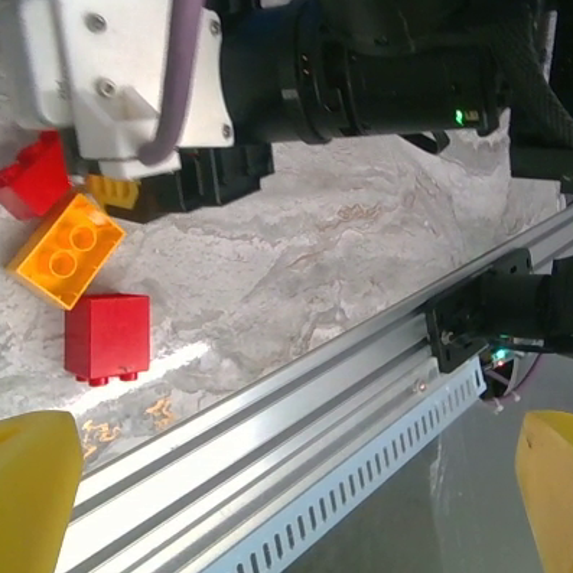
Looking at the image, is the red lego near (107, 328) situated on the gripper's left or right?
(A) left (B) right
A
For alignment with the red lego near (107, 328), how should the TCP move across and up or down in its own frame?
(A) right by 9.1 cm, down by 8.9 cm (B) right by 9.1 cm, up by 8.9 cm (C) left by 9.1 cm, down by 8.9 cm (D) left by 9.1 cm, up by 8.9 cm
C
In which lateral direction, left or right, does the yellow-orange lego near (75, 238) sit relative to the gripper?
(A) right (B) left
B
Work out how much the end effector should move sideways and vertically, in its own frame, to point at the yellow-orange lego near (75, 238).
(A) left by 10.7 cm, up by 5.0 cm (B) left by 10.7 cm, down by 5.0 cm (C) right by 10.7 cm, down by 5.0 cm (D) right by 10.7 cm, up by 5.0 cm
B
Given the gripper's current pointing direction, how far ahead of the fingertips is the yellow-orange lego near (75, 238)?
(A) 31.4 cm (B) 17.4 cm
B
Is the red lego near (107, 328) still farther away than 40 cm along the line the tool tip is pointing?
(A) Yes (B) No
B
